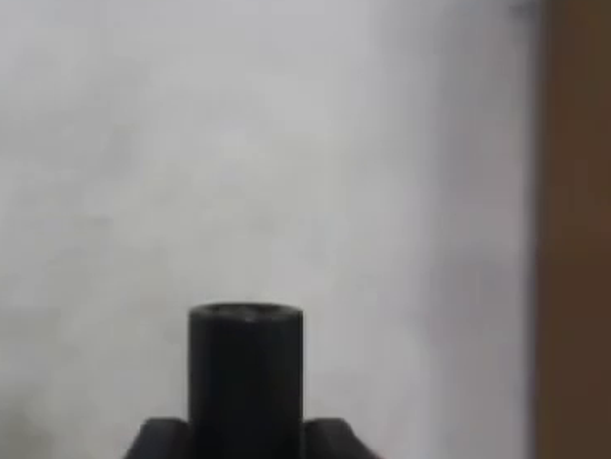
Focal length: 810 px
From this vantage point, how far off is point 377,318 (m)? 0.190 metres
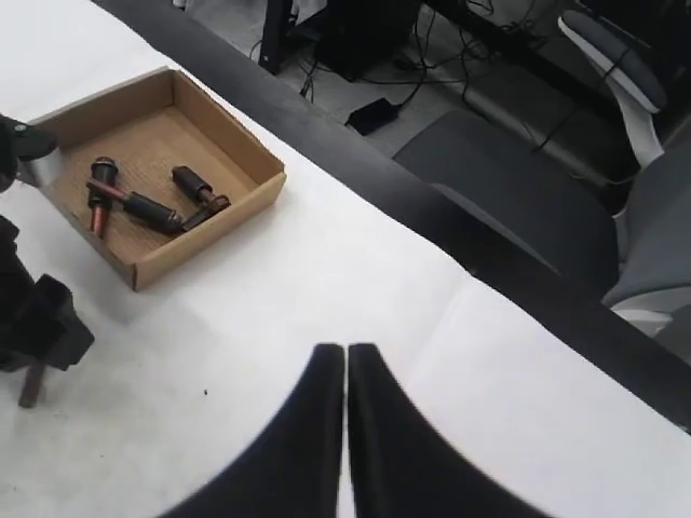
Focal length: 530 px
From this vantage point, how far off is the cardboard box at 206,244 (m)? 0.432 metres
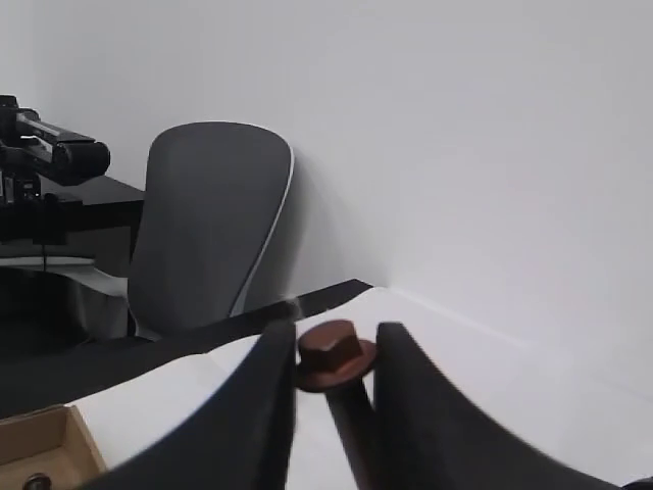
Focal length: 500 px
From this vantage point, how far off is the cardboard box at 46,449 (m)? 0.454 metres
